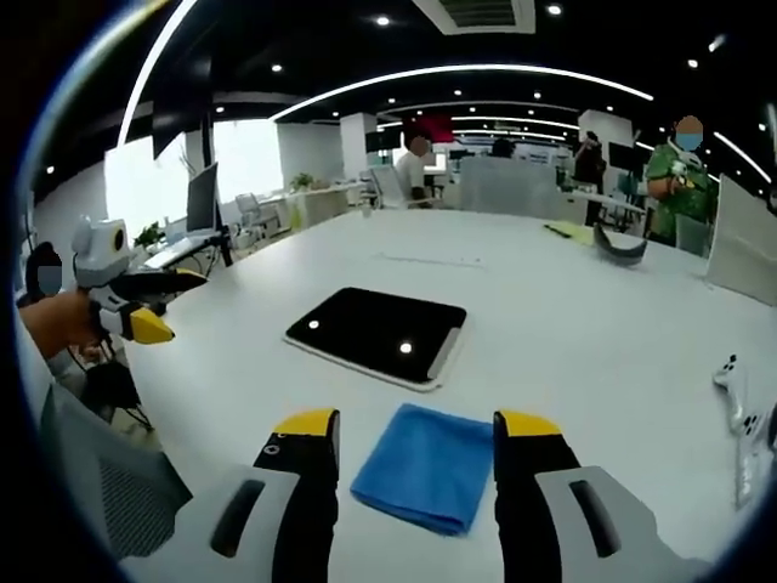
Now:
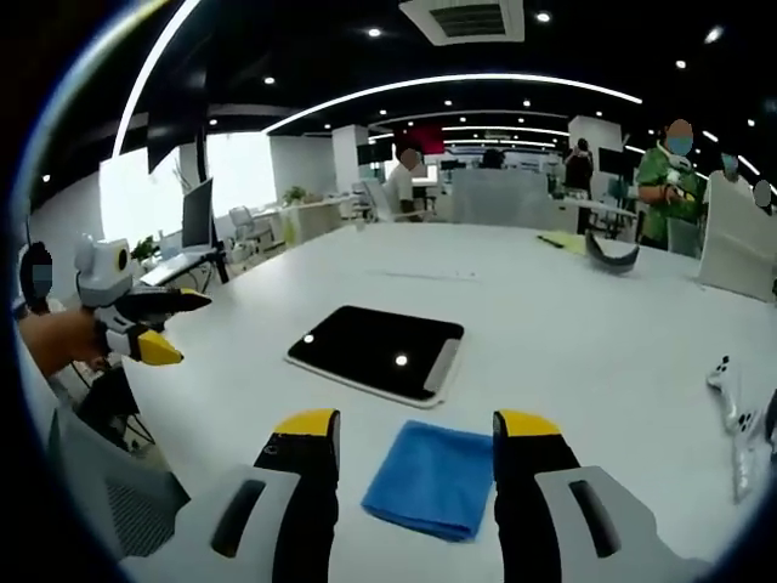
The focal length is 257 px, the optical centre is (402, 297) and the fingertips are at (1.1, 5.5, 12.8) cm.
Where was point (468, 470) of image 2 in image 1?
[466, 458]
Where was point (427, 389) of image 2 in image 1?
[429, 375]
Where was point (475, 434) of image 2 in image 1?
[473, 420]
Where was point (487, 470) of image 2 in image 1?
[486, 461]
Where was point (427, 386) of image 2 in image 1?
[430, 373]
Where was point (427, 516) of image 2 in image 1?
[418, 506]
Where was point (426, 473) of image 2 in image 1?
[421, 459]
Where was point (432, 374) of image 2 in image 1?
[435, 362]
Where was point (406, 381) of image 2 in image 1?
[405, 363]
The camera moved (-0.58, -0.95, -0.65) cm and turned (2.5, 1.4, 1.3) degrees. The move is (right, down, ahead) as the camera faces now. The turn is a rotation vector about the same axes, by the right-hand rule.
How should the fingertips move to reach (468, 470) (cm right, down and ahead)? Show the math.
Same point in image 1: (466, 458)
Lens distortion: too large to triangulate
Estimated depth ≈ 17.4 cm
Right of the camera ≈ 5.4 cm
Down from the camera ≈ 14.5 cm
From the fingertips = (right, down, depth) − fingertips = (5.4, 14.5, 17.4) − (1.1, 5.5, 12.8) = (4.3, 9.0, 4.6) cm
Between the fingers? no
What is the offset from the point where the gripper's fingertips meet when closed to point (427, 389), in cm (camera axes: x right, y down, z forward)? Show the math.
Same point in image 1: (429, 375)
Lens distortion: small
Corrected for the turn = (429, 375) rotated by (-2.5, -1.4, -1.3) degrees = (425, 387)
Disparity in x = 425 − 427 = -2 px, too small to triangulate
Estimated depth ≈ 27.5 cm
Right of the camera ≈ 2.8 cm
Down from the camera ≈ 10.4 cm
From the fingertips = (right, down, depth) − fingertips = (2.8, 10.4, 27.5) − (1.1, 5.5, 12.8) = (1.7, 4.9, 14.7) cm
Between the fingers? no
